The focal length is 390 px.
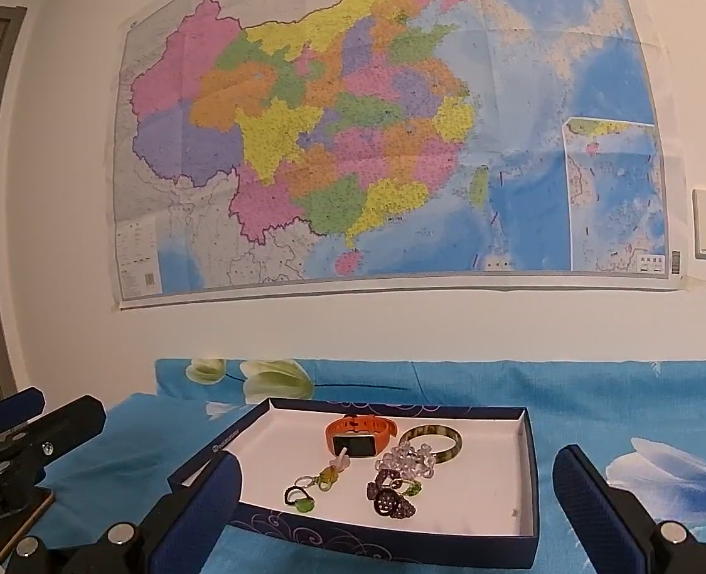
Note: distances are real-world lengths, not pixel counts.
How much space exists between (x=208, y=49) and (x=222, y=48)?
0.112 feet

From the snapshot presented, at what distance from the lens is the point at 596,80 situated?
1.164 ft

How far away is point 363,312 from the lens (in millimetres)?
499

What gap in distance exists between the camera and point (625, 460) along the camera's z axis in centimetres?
25.7

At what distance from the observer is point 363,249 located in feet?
1.60

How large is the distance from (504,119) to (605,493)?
1.430 feet

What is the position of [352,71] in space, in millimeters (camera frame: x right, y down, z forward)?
(-8, -289, 457)

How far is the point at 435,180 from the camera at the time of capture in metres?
0.44

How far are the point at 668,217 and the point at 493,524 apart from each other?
40.4 centimetres

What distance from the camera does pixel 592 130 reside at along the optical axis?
14.52 inches

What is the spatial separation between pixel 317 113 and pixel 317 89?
0.04 metres

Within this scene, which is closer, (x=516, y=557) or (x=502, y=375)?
(x=516, y=557)

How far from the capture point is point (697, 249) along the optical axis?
333 millimetres

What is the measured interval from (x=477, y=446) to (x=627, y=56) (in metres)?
0.51

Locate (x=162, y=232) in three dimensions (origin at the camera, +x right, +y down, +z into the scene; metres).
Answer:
(-0.329, -0.104, 0.607)

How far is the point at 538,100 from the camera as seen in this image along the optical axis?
38.6 centimetres

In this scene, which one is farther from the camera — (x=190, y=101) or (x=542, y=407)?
(x=190, y=101)

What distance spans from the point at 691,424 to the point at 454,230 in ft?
1.19

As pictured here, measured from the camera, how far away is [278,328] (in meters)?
0.55

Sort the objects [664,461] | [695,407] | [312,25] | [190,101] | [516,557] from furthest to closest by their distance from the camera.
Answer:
1. [190,101]
2. [312,25]
3. [695,407]
4. [664,461]
5. [516,557]

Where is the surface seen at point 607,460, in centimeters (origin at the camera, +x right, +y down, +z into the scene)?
(22.8, 15.0, 26.5)

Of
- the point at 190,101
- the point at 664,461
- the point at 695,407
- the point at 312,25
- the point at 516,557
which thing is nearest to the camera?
the point at 516,557

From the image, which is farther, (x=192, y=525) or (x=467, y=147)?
(x=467, y=147)
